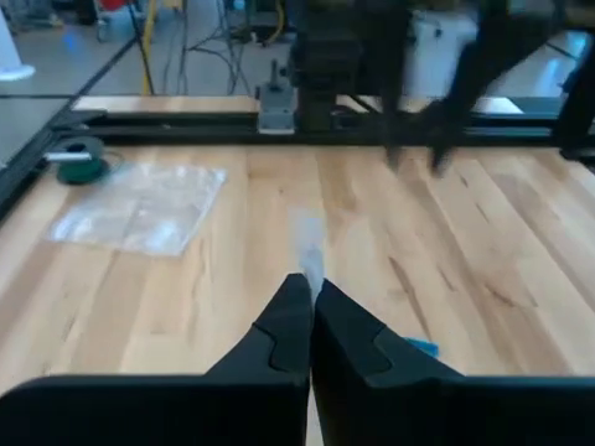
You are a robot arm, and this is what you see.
[request] Is the green roll @ (78, 167) set back farther from the camera than the surface at (329, 259)?
[reply] Yes
[request] Tell me the distance between the surface at (329, 259) and the surface at (363, 19). Measure in cm. Round it.
[reply] Approx. 25cm
[request] Does the surface at (112, 266) fall at a range of less than 28cm from the camera?
[reply] No
[request] What's the camera depth reading for the surface at (382, 364), in cm? Round it.
[reply] Approx. 6cm
[request] How far from the camera would you say the surface at (21, 96) is, in cm? Round it.
[reply] Approx. 245cm
[request] Relative to the camera, is the surface at (11, 19) farther off than the surface at (363, 19)?
[reply] Yes
